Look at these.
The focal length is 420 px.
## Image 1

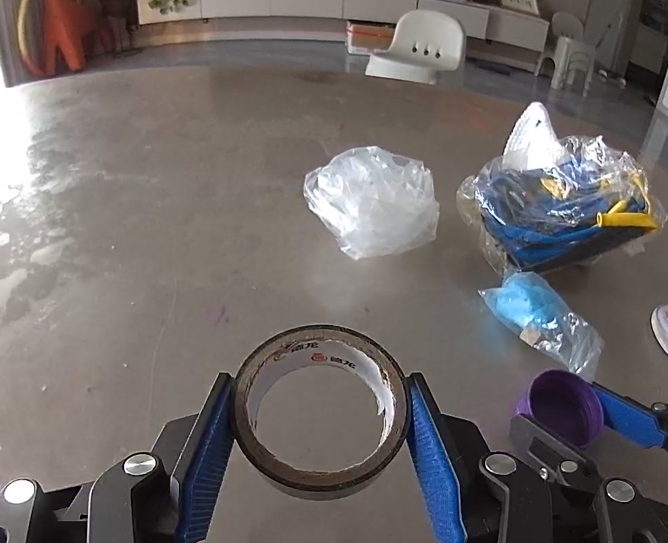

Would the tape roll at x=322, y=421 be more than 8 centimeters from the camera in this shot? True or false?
true
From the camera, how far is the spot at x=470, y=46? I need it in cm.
The camera is 241.9 centimeters from the spot at x=470, y=46.
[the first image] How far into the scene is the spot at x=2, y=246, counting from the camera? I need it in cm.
It's 25.6 centimeters away.
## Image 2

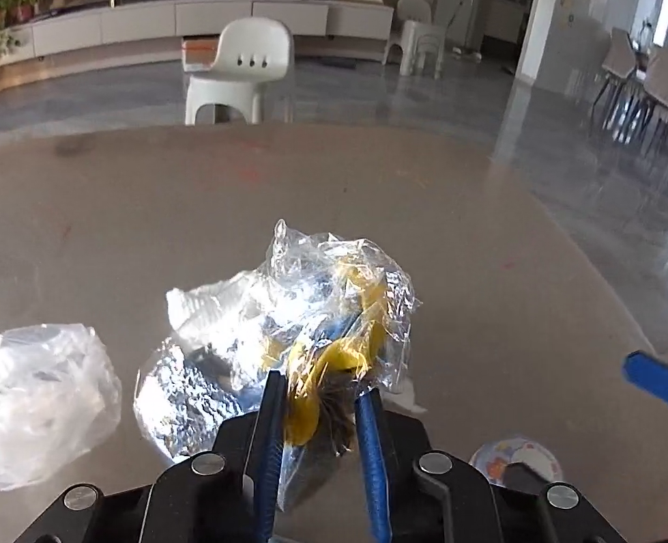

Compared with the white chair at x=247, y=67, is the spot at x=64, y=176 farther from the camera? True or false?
false
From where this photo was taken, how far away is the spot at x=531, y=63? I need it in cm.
316.2 centimeters from the camera.
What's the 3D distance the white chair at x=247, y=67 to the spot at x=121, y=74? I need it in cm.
~130.5 centimeters
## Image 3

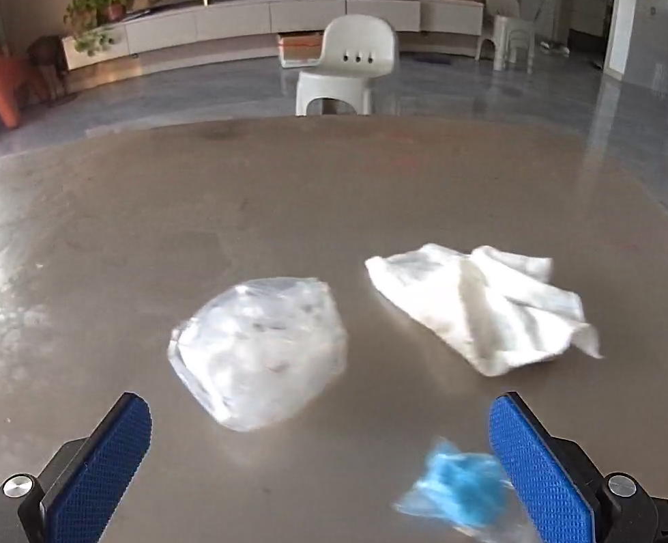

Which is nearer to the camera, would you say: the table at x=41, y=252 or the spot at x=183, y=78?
The closer one is the table at x=41, y=252.
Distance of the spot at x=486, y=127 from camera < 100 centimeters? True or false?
true
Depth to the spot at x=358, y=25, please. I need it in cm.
Around 129.5 centimeters.
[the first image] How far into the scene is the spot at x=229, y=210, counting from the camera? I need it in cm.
30.0 centimeters, roughly.
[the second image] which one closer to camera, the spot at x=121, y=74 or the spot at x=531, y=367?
The spot at x=531, y=367 is nearer the lens.
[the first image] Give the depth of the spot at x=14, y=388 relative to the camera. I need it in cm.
Looks like 17.2 centimeters.
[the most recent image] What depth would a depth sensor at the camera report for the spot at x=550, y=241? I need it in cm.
33.5 centimeters, roughly.
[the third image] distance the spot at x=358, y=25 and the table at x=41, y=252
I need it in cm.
About 133.5 centimeters.
